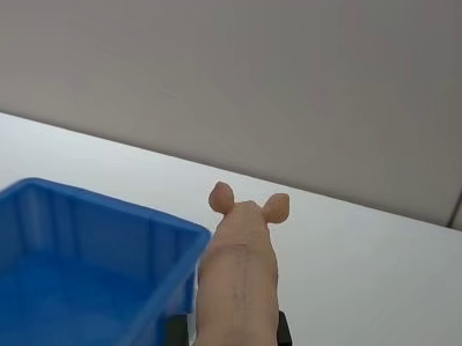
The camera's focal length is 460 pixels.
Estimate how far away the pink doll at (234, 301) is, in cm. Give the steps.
Real span: about 2.7 cm
Opposite edges: (196, 300), (278, 304)
Span in the image = sqrt((278 - 196)^2 + (304 - 300)^2) = 82 px
Depth = focal length * real span / span in the image = 460 * 2.7 / 82 = 15.1 cm
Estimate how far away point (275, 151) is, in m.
0.571
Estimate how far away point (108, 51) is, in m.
0.593
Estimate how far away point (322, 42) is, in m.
0.488
